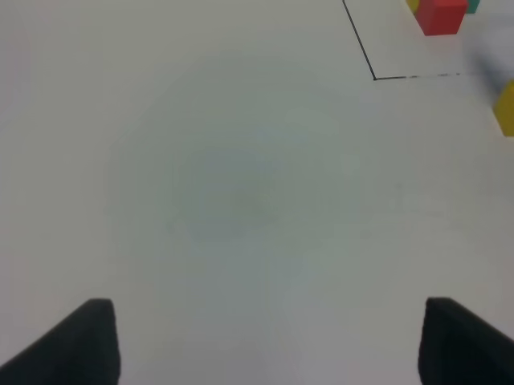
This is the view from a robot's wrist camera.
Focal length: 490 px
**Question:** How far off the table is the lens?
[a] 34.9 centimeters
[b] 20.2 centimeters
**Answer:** a

